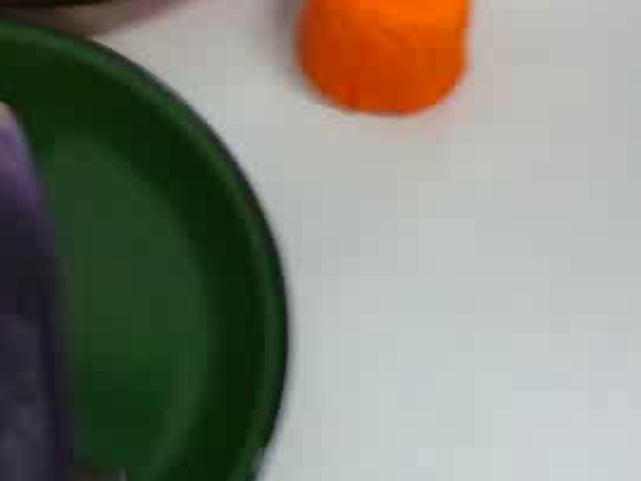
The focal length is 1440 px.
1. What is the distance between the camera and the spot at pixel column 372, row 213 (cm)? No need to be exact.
50 cm
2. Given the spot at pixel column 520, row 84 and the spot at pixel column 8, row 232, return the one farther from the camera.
the spot at pixel column 520, row 84
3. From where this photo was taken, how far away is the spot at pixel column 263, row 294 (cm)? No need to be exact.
45 cm
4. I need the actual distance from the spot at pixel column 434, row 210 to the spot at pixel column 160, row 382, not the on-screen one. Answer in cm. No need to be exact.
12 cm
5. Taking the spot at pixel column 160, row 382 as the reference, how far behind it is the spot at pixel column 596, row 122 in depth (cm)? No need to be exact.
7 cm
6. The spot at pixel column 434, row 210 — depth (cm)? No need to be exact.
50 cm
